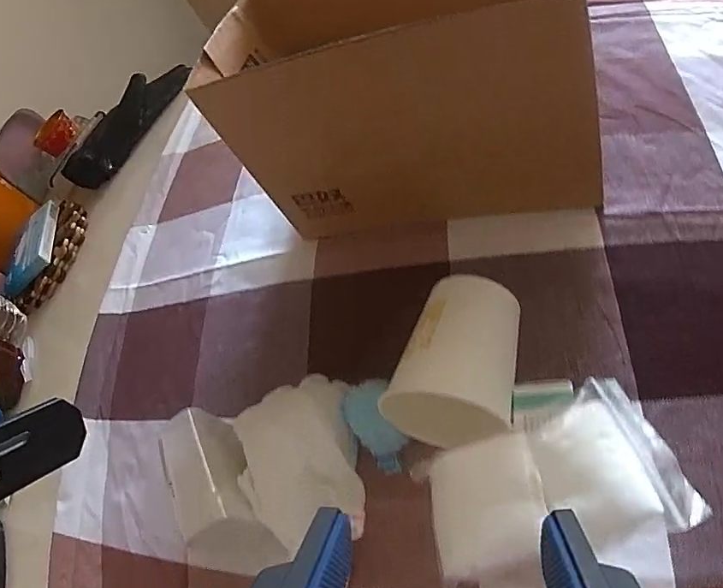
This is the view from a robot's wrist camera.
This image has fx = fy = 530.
Depth estimate for the point at x=125, y=103, please. [millimeters]
Answer:
637 mm
Depth to the point at x=424, y=106, please. [millimeters]
Answer:
289 mm
Say the depth of the point at x=488, y=41. [millimeters]
Answer:
238 mm
